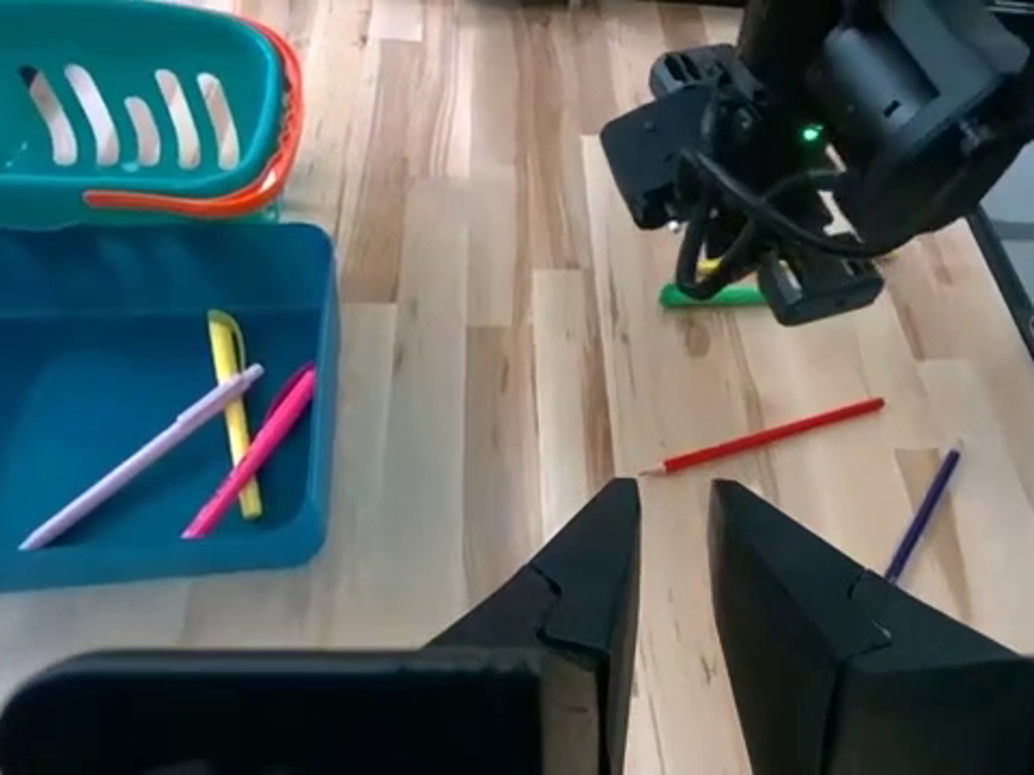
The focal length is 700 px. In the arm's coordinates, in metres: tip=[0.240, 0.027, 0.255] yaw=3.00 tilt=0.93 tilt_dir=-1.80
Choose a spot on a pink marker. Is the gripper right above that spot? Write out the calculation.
Pink marker: pixel (287, 407)
Where the gripper would land: (577, 741)
Error right in the picture ≈ -0.173 m
Error up in the picture ≈ 0.165 m
Picture right, in the arm's axes = (cos(yaw), sin(yaw)) = (cos(3.00), sin(3.00)) = (-0.990, 0.141)
Picture up, in the arm's axes = (-sin(yaw), cos(yaw)) = (-0.141, -0.990)
Move = error right * picture right + error up * picture up = -0.173 * (-0.990, 0.141) + 0.165 * (-0.141, -0.990) = (0.148, -0.188) m
Target = tip + move = (0.240, 0.027) + (0.148, -0.188) = (0.388, -0.161) m
Length of the move = sqrt(0.148^2 + (-0.188)^2) = 0.239 m
Lined up (within 0.02 m)? 0.239 >= 0.02, so no
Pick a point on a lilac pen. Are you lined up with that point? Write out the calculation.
Lilac pen: pixel (207, 407)
Where the gripper would land: (577, 741)
Error right in the picture ≈ -0.211 m
Error up in the picture ≈ 0.157 m
Picture right, in the arm's axes = (cos(yaw), sin(yaw)) = (cos(3.00), sin(3.00)) = (-0.990, 0.141)
Picture up, in the arm's axes = (-sin(yaw), cos(yaw)) = (-0.141, -0.990)
Move = error right * picture right + error up * picture up = -0.211 * (-0.990, 0.141) + 0.157 * (-0.141, -0.990) = (0.187, -0.185) m
Target = tip + move = (0.240, 0.027) + (0.187, -0.185) = (0.427, -0.158) m
Length of the move = sqrt(0.187^2 + (-0.185)^2) = 0.263 m
Lined up (within 0.02 m)? 0.263 >= 0.02, so no
